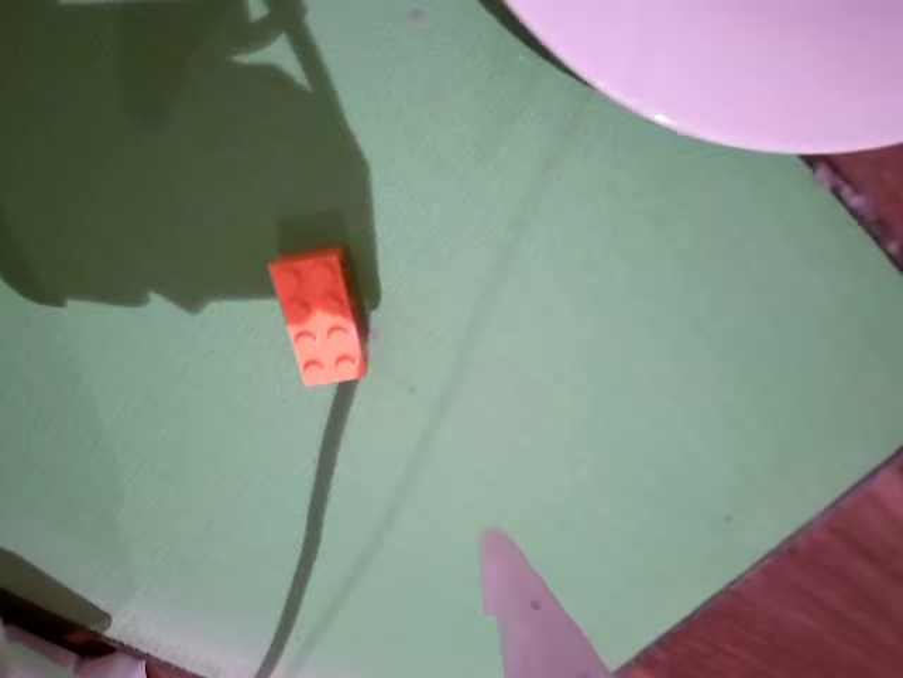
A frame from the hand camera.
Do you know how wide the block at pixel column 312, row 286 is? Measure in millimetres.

16 mm.

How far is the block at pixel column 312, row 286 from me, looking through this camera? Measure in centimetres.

11.1 cm.

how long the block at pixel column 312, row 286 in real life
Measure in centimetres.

3.2 cm.

